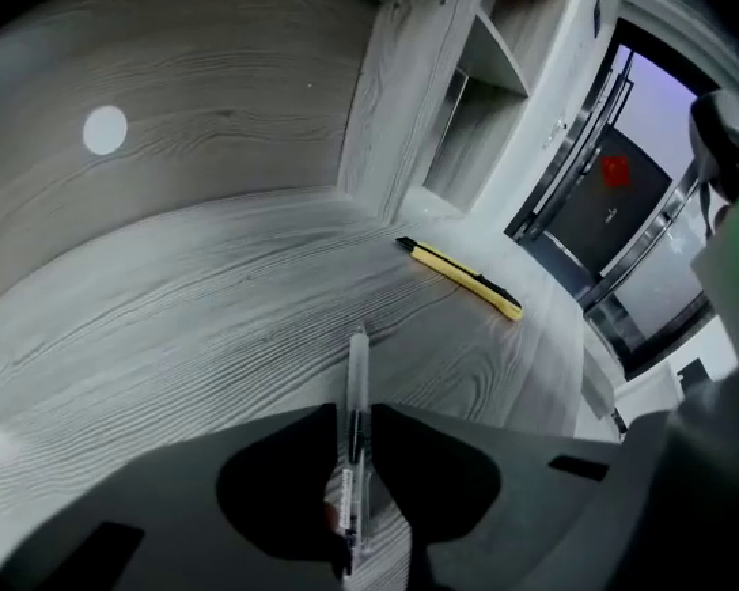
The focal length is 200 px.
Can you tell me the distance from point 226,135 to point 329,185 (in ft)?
0.57

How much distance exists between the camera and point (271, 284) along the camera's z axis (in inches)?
6.02

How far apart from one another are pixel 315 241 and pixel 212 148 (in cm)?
17.1

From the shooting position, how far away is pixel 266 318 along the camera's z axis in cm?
13.2

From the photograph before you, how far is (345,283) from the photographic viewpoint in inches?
6.90

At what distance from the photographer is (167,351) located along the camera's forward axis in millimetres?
94

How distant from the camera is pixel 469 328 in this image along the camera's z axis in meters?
0.18

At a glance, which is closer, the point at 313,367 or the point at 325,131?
the point at 313,367

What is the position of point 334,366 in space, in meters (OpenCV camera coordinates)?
(-0.022, 0.045, 0.124)

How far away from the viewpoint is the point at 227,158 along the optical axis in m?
0.19

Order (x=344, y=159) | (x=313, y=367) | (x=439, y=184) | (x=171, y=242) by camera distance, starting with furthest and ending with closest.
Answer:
(x=439, y=184) → (x=344, y=159) → (x=171, y=242) → (x=313, y=367)

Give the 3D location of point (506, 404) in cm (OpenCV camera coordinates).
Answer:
(11.0, 8.4, 13.4)

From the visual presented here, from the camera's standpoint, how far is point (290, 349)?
4.84 inches

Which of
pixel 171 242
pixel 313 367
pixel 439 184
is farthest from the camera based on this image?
pixel 439 184

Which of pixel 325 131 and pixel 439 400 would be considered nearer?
pixel 439 400

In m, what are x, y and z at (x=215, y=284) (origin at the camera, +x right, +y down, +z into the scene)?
(-0.122, -0.010, 0.138)

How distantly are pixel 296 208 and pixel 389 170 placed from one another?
0.12 meters

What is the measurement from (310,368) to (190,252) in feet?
0.53

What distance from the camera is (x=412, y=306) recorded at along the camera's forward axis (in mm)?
179

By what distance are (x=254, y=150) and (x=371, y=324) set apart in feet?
0.84

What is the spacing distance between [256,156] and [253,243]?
13.5 centimetres

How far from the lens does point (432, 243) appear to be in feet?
0.88

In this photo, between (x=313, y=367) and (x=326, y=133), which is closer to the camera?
(x=313, y=367)
